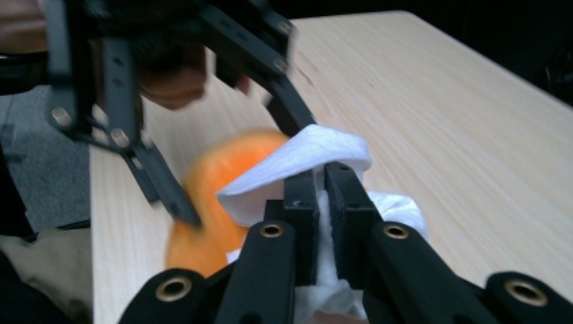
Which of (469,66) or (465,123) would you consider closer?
(465,123)

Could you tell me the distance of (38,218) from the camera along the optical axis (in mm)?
940

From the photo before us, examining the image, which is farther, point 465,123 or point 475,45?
point 475,45

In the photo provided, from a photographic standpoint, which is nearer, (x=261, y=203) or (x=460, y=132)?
(x=261, y=203)

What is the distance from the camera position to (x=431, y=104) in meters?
0.39

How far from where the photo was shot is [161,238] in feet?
0.74

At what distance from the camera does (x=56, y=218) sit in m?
0.94

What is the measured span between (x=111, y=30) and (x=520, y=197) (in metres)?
0.36

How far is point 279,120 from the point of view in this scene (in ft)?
0.50

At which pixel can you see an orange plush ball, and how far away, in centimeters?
[204,192], 12.4 centimeters

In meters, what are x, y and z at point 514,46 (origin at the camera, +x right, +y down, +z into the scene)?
(1.011, -0.516, 1.288)

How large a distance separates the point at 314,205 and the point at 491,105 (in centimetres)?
42.9

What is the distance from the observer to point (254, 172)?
0.10 metres

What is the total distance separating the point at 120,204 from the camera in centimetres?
24.1

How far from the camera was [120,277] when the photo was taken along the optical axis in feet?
0.66

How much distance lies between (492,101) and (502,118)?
3.7 cm

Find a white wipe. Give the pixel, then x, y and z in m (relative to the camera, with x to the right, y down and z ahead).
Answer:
(311,162), at (0.009, 0.000, 0.102)

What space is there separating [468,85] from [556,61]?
4.136 feet

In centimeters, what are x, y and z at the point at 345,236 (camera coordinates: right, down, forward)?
(1.6, 1.9, 7.7)
